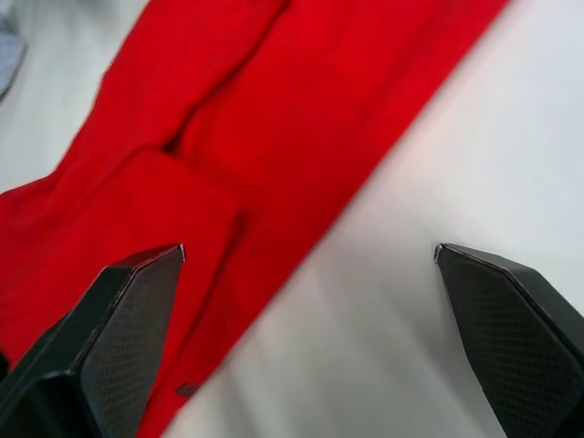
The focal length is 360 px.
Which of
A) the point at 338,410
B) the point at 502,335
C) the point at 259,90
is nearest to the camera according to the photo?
the point at 502,335

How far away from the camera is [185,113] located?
153 mm

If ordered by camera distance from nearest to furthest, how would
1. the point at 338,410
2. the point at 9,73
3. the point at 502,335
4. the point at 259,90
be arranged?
the point at 502,335, the point at 338,410, the point at 259,90, the point at 9,73

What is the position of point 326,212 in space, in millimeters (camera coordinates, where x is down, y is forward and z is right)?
(-2, 115, 11)

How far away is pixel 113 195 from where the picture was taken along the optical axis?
0.518ft

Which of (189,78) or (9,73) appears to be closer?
(189,78)

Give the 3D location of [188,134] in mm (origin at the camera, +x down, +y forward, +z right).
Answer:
(-36, 153, -45)

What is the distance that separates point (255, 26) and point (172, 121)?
0.053 m

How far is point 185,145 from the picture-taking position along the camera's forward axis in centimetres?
15.3

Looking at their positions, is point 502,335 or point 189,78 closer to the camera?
point 502,335

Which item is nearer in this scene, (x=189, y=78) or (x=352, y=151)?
(x=352, y=151)

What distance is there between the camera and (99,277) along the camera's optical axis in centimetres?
6.9

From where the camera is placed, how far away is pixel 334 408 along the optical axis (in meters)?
0.103

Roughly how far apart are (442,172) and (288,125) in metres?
0.054

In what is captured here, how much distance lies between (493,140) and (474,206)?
1.8 centimetres

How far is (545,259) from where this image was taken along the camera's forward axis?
85 mm

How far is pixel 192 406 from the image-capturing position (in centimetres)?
13.3

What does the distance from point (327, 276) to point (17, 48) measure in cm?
34.9

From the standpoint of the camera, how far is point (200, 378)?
0.131m

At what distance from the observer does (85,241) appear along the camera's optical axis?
0.162 meters

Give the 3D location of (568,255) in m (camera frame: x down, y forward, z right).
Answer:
(0.009, 0.083, 0.065)

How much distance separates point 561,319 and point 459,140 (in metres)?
0.055

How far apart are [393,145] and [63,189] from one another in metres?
0.165
